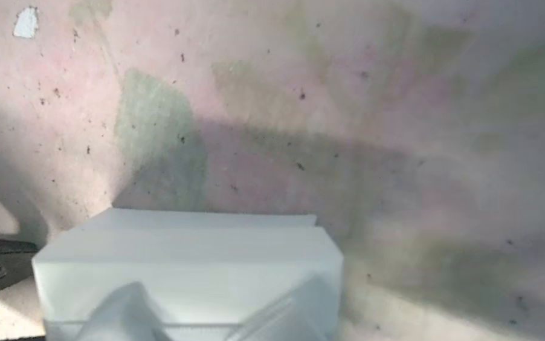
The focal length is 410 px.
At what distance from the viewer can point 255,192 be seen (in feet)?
0.434

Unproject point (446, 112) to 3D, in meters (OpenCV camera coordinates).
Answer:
(0.041, -0.014, 0.121)

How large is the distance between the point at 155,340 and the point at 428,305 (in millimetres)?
79

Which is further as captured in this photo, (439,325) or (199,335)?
(439,325)

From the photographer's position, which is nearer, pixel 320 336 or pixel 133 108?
pixel 320 336

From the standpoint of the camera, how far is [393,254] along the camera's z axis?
13.0cm

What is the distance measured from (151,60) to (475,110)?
3.52 inches

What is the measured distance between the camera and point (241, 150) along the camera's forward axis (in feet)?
0.426

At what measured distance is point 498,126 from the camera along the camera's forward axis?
0.120 m

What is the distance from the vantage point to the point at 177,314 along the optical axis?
0.094m

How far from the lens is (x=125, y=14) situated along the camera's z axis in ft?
0.413

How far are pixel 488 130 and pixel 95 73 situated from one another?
114mm

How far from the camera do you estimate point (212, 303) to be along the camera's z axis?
94mm

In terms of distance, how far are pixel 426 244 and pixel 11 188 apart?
0.484ft

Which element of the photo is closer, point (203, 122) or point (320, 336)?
point (320, 336)

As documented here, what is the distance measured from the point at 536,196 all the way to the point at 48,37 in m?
0.150

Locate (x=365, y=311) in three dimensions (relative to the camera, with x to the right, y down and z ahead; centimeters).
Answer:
(2.5, 3.9, 13.5)

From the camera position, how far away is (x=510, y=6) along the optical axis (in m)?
0.115

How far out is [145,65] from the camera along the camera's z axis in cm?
12.9

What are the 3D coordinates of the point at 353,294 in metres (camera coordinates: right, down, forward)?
(0.022, 0.035, 0.134)

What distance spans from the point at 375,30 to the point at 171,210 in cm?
7.8
